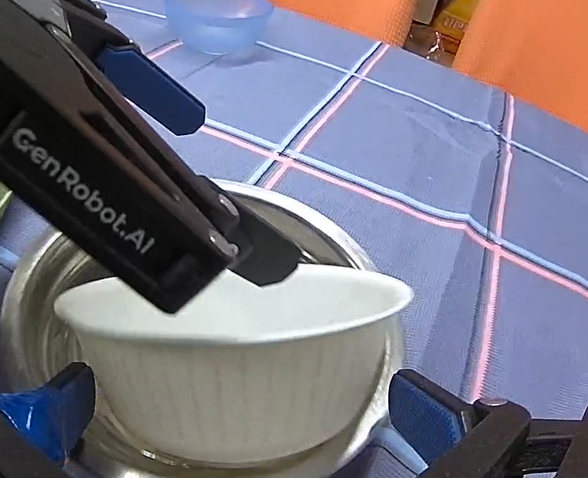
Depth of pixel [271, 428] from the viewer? 12.6 cm.
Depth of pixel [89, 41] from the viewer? 17.2 cm.
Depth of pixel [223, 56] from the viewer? 43.5 cm.
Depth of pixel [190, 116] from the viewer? 21.9 cm.
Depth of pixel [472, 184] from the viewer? 35.9 cm.
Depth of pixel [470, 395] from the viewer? 22.5 cm.
